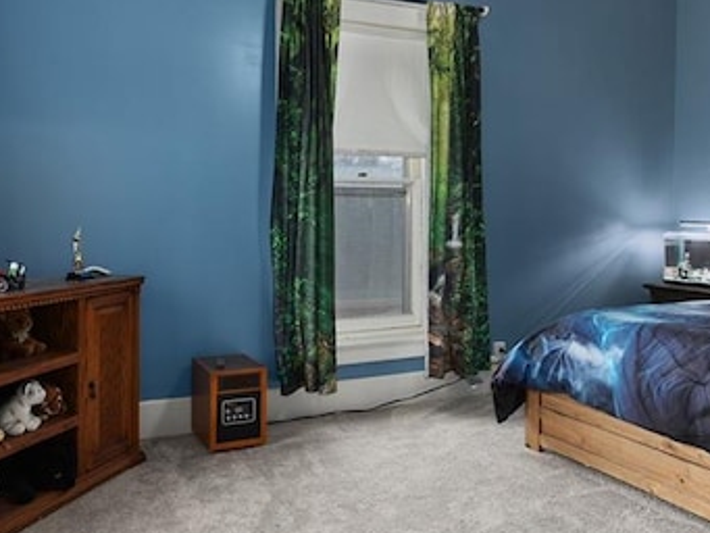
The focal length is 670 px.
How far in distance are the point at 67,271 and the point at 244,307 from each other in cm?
87

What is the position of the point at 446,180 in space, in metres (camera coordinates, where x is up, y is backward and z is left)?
(0.48, -3.68, -0.49)

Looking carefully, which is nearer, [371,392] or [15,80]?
[15,80]

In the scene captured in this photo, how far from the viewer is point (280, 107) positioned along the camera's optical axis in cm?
321

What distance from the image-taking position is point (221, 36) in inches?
124

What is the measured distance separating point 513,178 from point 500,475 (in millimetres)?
1873

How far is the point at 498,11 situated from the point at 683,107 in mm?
1585

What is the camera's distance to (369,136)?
3.60m

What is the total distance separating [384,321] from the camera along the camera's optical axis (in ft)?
12.6

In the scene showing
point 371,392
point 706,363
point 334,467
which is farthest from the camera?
point 371,392

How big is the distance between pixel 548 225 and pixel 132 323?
263cm

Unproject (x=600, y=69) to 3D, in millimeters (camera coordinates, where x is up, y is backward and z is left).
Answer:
(1268, -4346, -1555)

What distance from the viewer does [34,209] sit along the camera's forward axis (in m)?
2.80

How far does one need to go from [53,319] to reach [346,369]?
1610 millimetres

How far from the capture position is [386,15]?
3.54 metres

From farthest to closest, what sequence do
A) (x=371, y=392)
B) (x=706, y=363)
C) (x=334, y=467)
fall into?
1. (x=371, y=392)
2. (x=334, y=467)
3. (x=706, y=363)

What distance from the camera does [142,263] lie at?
3078 mm

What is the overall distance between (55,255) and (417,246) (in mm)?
1959

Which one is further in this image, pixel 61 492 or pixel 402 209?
pixel 402 209

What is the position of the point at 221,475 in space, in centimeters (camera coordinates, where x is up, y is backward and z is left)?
(-84, -274, 55)

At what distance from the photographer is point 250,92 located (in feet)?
10.6

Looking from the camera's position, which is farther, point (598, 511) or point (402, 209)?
point (402, 209)

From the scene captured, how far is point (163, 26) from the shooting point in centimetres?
300
